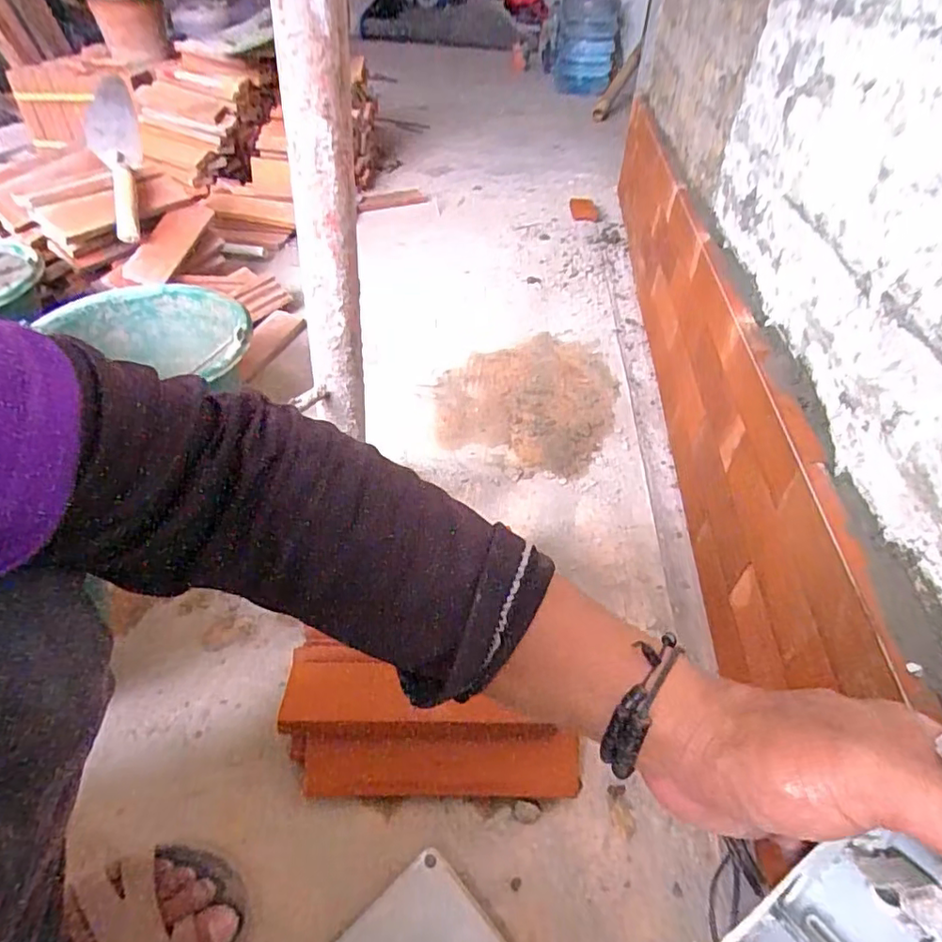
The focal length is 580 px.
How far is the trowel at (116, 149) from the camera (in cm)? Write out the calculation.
Endpoints: (102, 78), (130, 244)
True size ≈ 29.8 cm
Size in pixels = √((130 - 102)² + (244 - 78)²) = 168 px
Depth = focal length × true size / size in pixels = 580 × 29.8 / 168 = 102.9 cm
